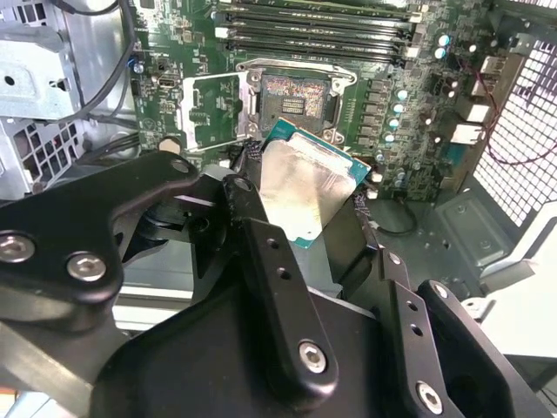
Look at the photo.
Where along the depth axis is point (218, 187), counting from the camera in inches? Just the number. 4.5
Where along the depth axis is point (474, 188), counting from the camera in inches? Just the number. 11.8
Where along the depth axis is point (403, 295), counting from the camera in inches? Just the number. 3.7
